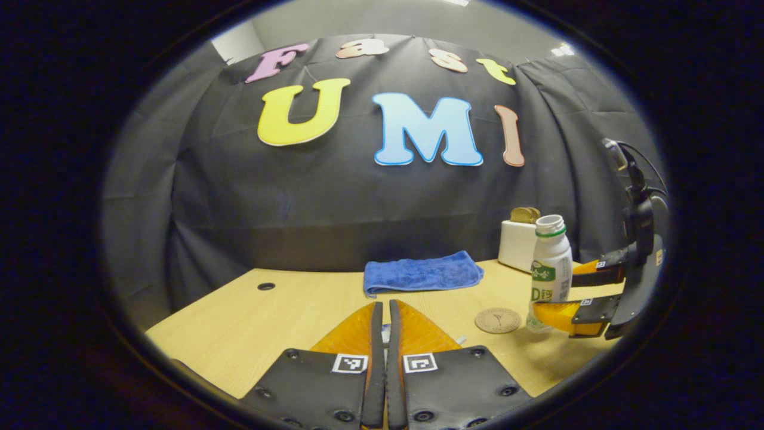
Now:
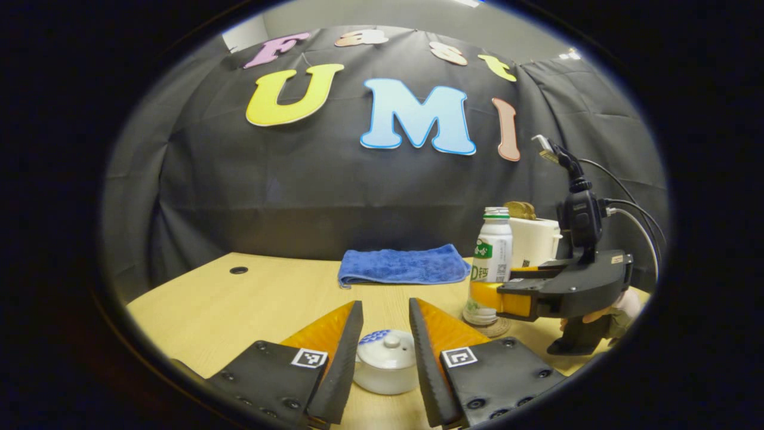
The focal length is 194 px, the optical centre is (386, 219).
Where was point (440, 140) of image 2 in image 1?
[449, 153]
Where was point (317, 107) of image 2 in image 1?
[330, 126]
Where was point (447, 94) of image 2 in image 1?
[452, 105]
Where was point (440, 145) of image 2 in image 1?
[450, 158]
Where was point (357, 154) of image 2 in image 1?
[373, 172]
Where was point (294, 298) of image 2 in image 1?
[326, 310]
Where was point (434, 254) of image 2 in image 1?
[449, 261]
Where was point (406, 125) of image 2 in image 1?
[416, 141]
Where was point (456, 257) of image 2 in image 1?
[470, 262]
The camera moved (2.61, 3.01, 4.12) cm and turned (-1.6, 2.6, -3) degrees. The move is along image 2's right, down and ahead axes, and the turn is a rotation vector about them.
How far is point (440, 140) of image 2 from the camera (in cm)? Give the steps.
In image 1: (449, 153)
Lens distortion: too large to triangulate
Depth by eye: about 57.0 cm
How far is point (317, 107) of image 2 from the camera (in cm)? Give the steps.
In image 1: (330, 126)
Lens distortion: too large to triangulate
Depth by eye: about 49.6 cm
